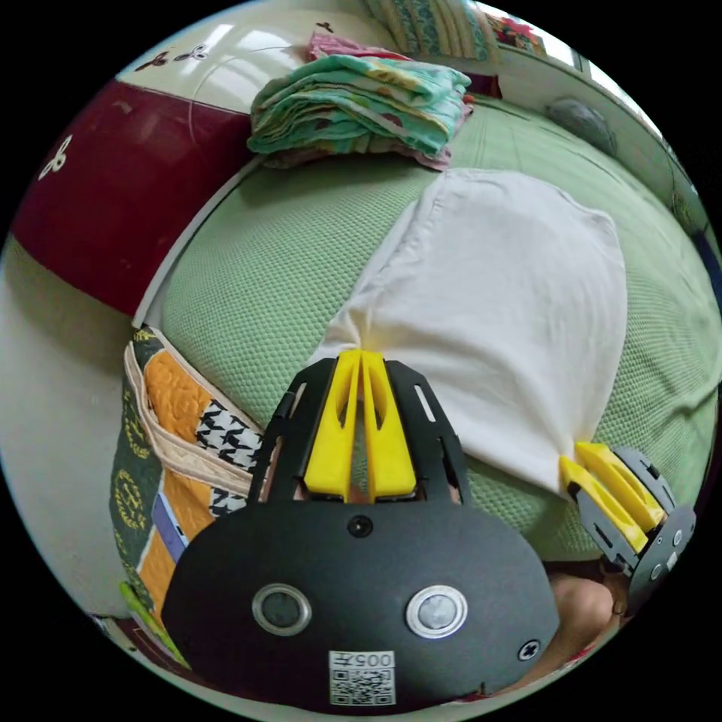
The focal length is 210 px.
Give me the range from the camera to the surface at (194, 359).
a. 21 cm b. 45 cm c. 97 cm d. 209 cm
a
How much more distant from the viewpoint is the surface at (226, 417) than the surface at (485, 408)?
a. 3 cm b. 2 cm
a
Answer this for the image: the surface at (204, 387) closer to the camera than the surface at (279, 213)?
a. No b. Yes
b
